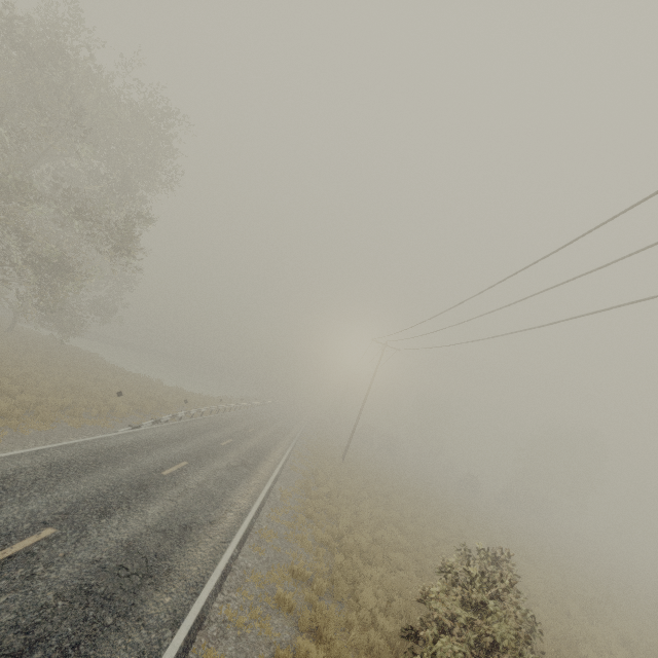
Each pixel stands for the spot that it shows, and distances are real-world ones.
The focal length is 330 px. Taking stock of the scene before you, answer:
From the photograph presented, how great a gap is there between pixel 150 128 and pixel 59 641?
74.5 feet

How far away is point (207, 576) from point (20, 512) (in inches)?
175

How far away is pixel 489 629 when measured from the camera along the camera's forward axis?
6.68 metres

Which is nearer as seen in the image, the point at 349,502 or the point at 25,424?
the point at 25,424

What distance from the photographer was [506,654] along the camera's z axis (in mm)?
6574

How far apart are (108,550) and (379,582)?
802 cm

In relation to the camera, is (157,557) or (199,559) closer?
(157,557)

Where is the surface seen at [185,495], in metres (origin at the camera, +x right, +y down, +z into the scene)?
(-4.98, 5.76, 11.41)

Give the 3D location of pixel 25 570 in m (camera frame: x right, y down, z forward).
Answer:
(-5.54, 4.39, 6.00)

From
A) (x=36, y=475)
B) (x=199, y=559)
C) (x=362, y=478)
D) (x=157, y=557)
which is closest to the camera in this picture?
(x=157, y=557)

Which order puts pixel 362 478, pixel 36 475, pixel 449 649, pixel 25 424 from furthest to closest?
1. pixel 362 478
2. pixel 25 424
3. pixel 36 475
4. pixel 449 649

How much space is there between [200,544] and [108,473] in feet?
14.0

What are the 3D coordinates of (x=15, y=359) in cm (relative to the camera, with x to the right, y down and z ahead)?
(-2001, 194, 2103)

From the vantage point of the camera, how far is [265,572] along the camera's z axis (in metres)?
9.31

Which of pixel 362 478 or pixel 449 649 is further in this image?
pixel 362 478

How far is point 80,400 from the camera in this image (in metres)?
18.1

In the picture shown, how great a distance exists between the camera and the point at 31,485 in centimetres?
858

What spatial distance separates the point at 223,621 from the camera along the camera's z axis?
6.97 m
